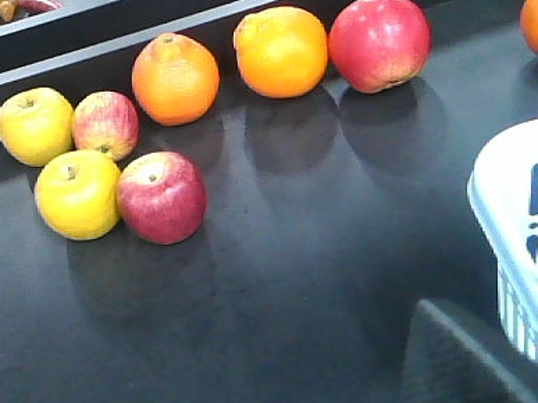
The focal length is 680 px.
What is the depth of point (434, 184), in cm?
59.3
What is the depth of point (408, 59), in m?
0.64
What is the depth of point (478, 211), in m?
0.38
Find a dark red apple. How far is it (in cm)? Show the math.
Pixel: (160, 189)
Edge pixels: (161, 152), (161, 243)
Span in pixels = 243 − 152 = 91 px
Real span ≈ 8.0 cm
Depth = focal length × real span ÷ span in pixels = 680 × 8.0 ÷ 91 = 59.8 cm
